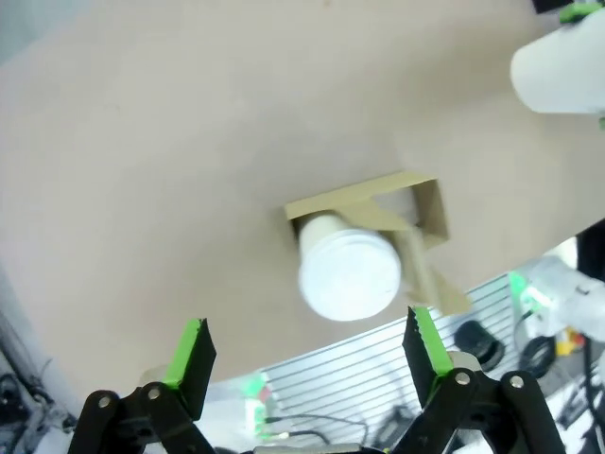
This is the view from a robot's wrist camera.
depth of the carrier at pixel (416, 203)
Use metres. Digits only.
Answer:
0.467
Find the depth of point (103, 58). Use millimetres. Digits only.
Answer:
370
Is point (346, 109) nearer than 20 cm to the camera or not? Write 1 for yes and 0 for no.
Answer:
0
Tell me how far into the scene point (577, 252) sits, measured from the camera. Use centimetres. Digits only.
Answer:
69.3
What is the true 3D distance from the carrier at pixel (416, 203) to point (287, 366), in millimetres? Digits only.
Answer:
425
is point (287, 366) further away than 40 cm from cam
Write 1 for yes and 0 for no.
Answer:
1
